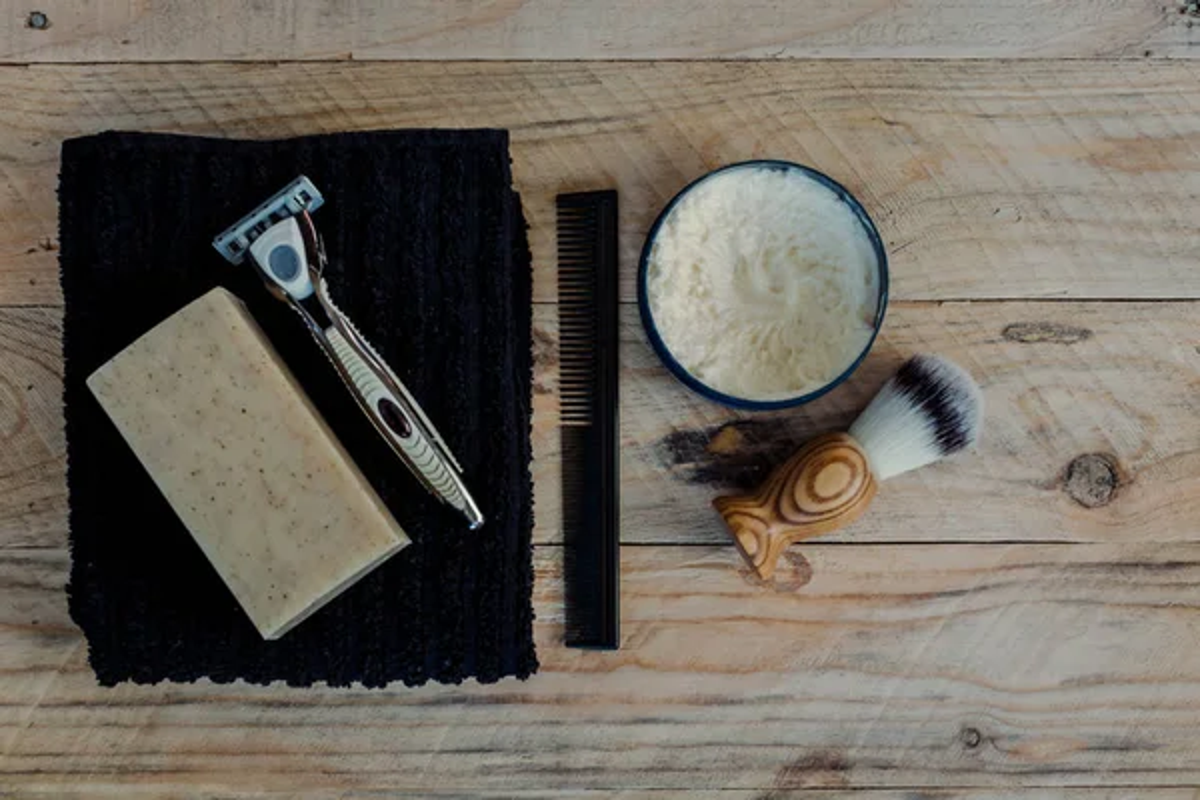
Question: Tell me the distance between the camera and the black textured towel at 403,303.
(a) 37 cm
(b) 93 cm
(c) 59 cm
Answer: c

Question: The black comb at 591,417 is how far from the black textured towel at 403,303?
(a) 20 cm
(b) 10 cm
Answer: b

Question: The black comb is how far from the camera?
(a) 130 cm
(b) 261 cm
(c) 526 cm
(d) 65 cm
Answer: d

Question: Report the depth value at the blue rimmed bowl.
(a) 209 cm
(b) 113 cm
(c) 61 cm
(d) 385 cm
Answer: c

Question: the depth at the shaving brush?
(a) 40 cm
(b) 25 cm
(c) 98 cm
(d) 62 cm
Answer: d

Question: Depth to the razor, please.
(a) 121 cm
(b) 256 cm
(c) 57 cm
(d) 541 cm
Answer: c

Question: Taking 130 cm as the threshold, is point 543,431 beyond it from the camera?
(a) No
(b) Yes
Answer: a

